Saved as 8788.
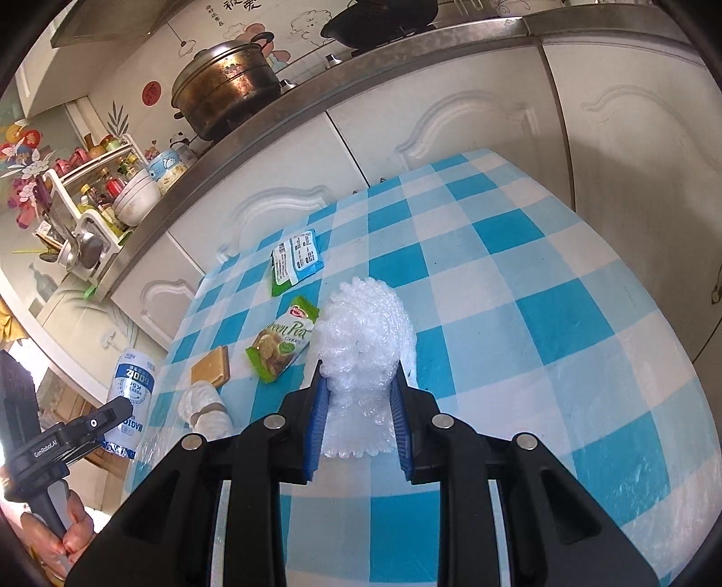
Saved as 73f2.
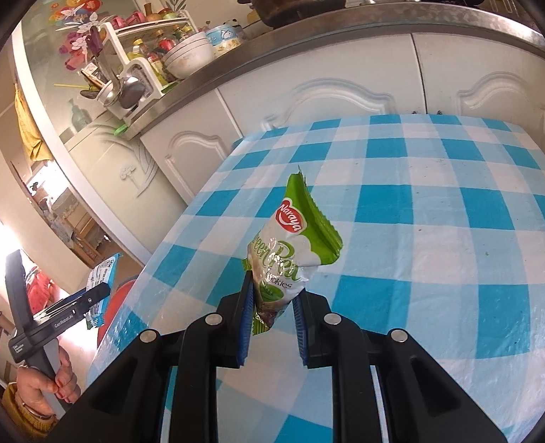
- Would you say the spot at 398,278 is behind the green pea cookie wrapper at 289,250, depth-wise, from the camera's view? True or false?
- True
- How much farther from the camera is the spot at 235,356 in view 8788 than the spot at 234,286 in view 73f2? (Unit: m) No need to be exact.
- 0.09 metres
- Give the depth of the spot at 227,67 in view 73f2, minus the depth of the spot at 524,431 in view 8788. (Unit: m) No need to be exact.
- 0.23 metres
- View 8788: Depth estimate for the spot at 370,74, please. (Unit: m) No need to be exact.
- About 0.31 metres
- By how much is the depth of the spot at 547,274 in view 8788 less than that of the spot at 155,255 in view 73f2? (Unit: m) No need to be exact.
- 0.11 metres
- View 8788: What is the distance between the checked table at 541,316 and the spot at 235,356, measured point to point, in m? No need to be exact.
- About 0.29 metres
